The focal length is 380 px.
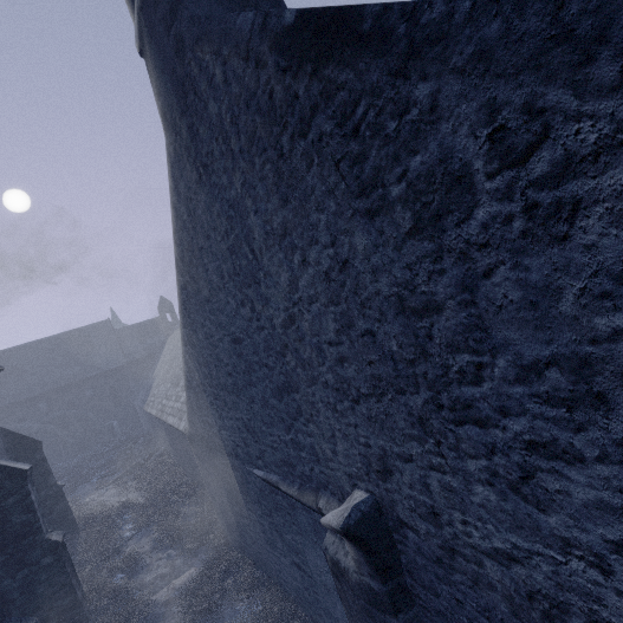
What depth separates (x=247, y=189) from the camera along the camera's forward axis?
3787mm

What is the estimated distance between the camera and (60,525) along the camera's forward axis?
14.0 m

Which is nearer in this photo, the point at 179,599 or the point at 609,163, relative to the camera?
the point at 609,163

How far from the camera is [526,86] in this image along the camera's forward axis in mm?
1415

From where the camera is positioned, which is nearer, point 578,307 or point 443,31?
point 578,307

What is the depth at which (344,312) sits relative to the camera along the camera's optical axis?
9.65 feet

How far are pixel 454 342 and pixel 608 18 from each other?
139cm

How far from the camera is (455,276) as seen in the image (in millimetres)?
1942

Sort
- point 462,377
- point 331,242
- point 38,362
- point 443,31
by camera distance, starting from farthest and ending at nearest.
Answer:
1. point 38,362
2. point 331,242
3. point 462,377
4. point 443,31

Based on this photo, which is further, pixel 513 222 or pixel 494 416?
pixel 494 416

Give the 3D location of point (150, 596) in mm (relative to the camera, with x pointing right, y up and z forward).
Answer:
(-3649, -6441, 8390)

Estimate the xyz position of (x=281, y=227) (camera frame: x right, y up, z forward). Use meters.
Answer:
(-0.27, 0.75, 3.40)

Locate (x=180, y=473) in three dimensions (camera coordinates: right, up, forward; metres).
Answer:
(-5.94, -7.29, 16.77)

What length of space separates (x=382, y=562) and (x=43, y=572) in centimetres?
936

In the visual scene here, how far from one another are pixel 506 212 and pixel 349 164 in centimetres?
107

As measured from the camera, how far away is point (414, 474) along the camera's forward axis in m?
2.80

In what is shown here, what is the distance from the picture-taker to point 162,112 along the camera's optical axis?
5251mm

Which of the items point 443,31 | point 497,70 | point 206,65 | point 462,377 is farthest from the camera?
point 206,65

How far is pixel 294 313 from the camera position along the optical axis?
372 centimetres

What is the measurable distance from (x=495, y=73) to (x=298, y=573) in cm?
715

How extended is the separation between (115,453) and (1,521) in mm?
22642

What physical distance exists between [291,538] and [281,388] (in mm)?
2978

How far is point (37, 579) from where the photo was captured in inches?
332
